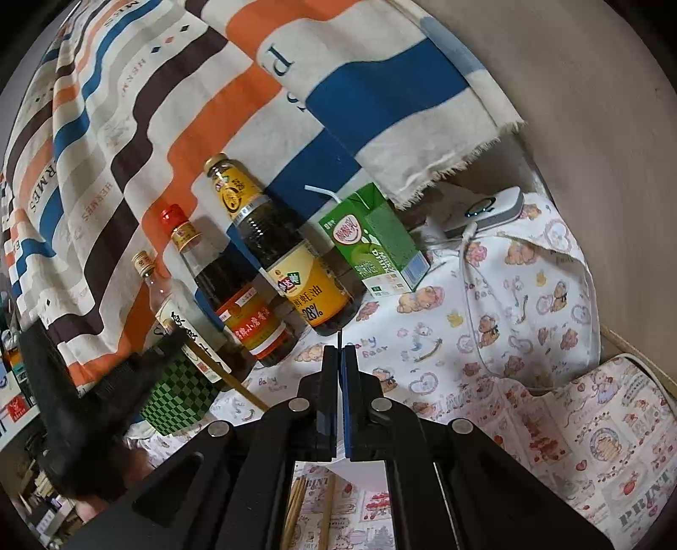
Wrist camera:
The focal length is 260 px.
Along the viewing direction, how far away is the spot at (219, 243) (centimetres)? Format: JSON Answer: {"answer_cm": 35.6}
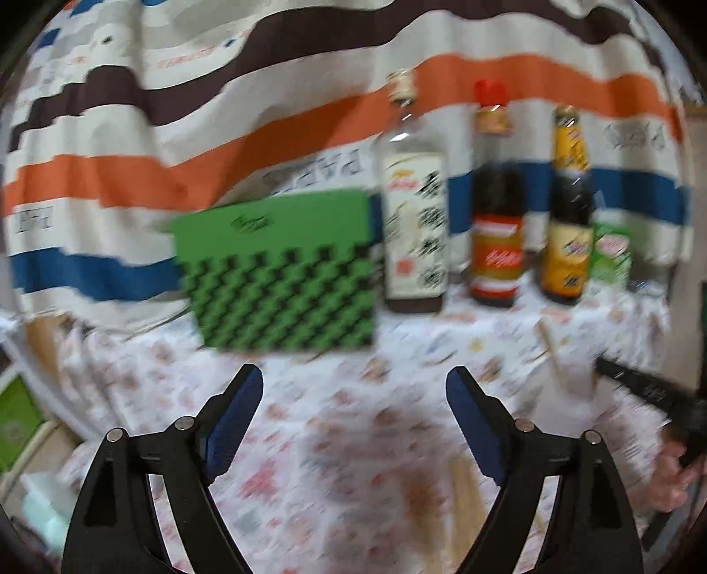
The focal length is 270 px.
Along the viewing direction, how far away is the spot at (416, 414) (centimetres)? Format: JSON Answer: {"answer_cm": 29.7}
